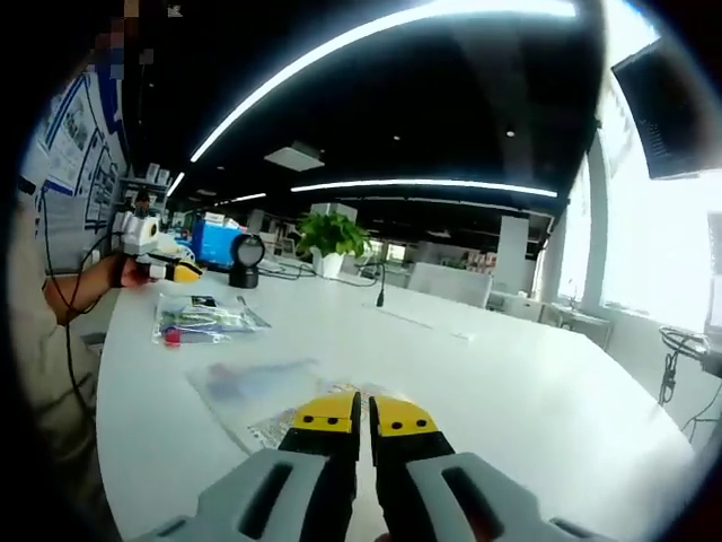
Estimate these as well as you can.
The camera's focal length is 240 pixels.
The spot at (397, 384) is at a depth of 24 cm.
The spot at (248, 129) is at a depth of 310 cm.
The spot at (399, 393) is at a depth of 22 cm.
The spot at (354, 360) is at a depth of 28 cm.
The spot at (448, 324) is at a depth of 56 cm.
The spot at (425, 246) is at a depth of 532 cm.
